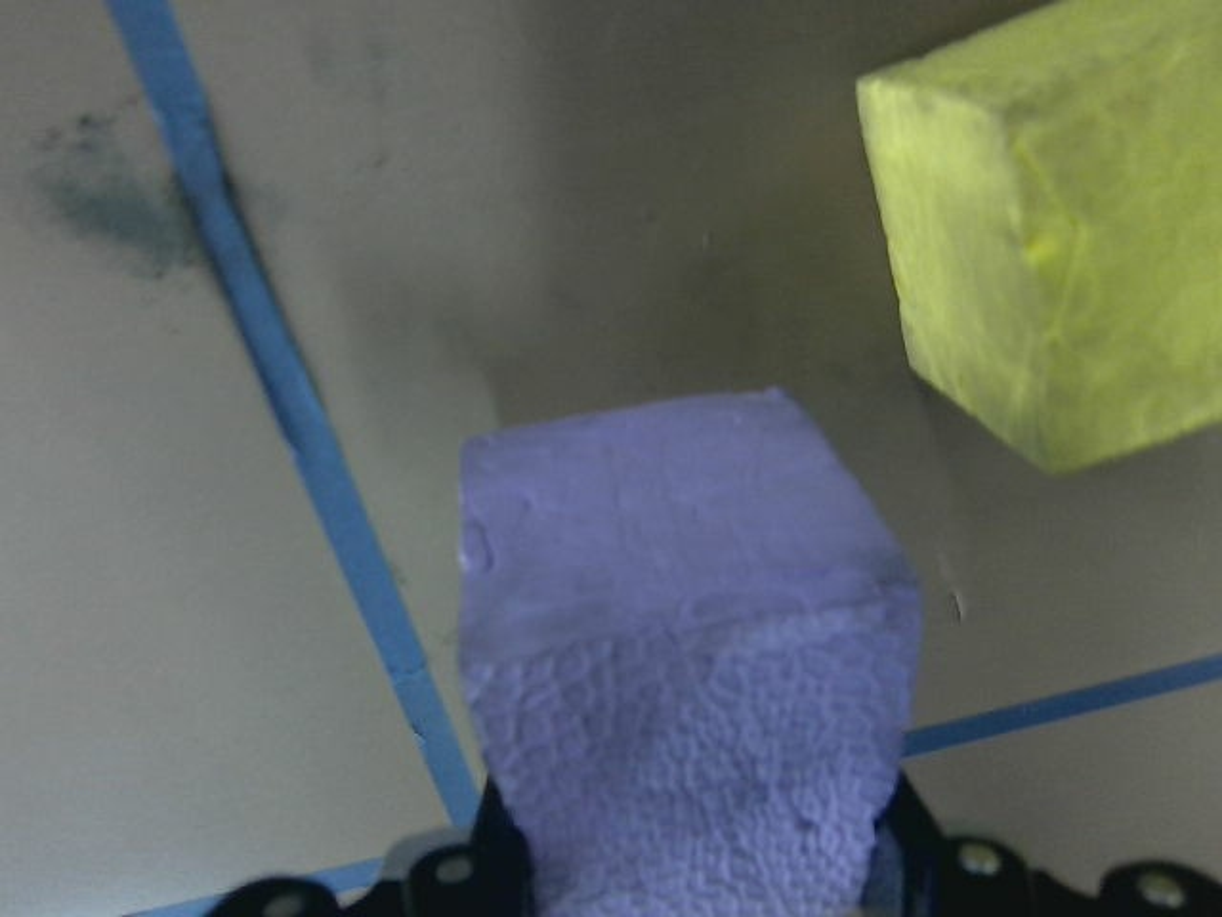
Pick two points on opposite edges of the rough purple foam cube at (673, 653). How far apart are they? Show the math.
Real size ≈ 6.0 cm
Opposite edges: (459, 653), (917, 653)
Size in pixels = 917 - 459 = 458 px
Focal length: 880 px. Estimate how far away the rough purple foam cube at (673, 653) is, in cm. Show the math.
Depth = focal length * real size / size in pixels = 880 * 6.0 / 458 = 11.5 cm
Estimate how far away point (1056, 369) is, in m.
0.133
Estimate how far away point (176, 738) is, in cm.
21.9
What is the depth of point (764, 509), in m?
0.130
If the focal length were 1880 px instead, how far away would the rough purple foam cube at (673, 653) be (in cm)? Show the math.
Depth = focal length * real size / size in pixels = 1880 * 6.0 / 458 = 24.6 cm
